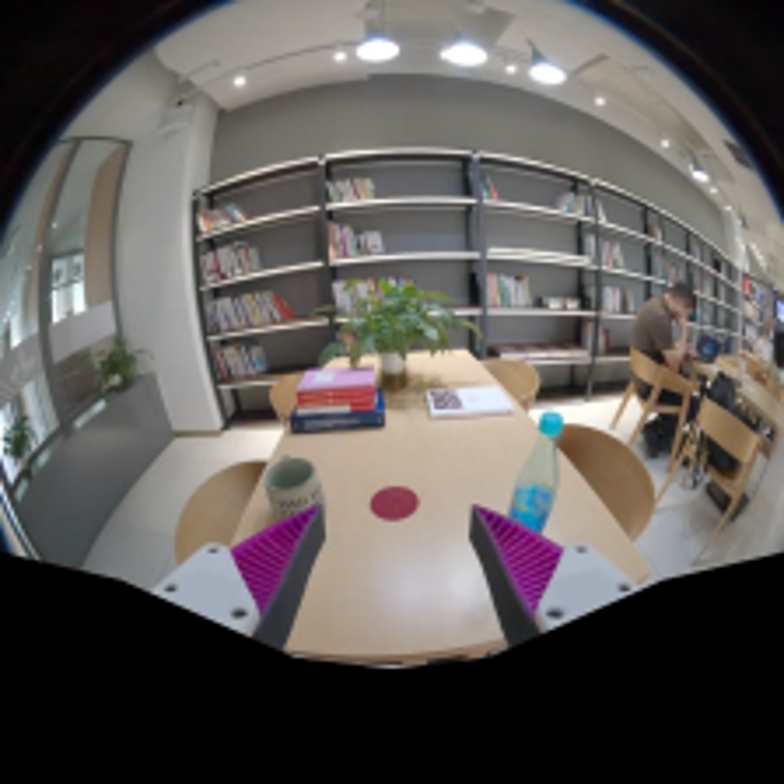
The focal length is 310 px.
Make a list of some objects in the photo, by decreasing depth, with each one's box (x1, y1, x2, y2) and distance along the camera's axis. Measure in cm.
metal bookshelf: [192, 147, 742, 424]; 207.8 cm
wooden chair: [483, 360, 539, 413]; 124.5 cm
wooden chair: [270, 374, 301, 427]; 120.7 cm
green potted plant: [318, 280, 483, 382]; 88.4 cm
book: [427, 385, 514, 416]; 88.2 cm
book: [290, 388, 385, 434]; 78.7 cm
wooden chair: [556, 424, 654, 539]; 61.3 cm
wooden chair: [175, 462, 266, 564]; 59.7 cm
ceramic mug: [262, 455, 326, 522]; 54.1 cm
red round coaster: [371, 486, 420, 522]; 53.3 cm
clear plastic bottle: [508, 413, 564, 532]; 35.4 cm

